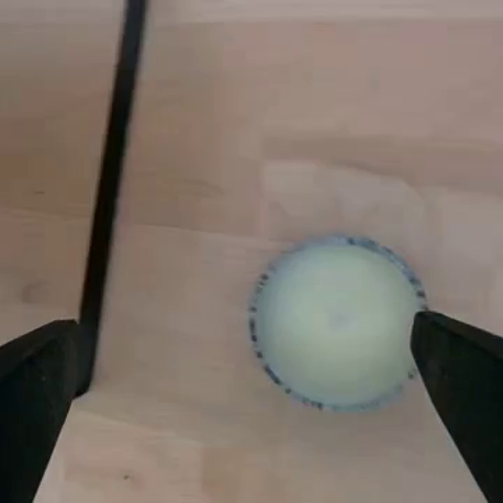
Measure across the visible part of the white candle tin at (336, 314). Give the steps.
Real size: about 6.0 cm
Edges: (328, 409), (343, 236)
Size in the image = sqrt((343 - 328)^2 + (409 - 236)^2) = 174 px
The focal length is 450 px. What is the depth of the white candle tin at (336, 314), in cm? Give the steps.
Depth = focal length * real size / size in the image = 450 * 6.0 / 174 = 15.5 cm
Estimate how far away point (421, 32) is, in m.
0.181
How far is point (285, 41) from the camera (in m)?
0.199
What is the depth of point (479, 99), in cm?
17.4
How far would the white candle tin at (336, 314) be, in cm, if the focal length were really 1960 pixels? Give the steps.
Depth = focal length * real size / size in the image = 1960 * 6.0 / 174 = 67.6 cm
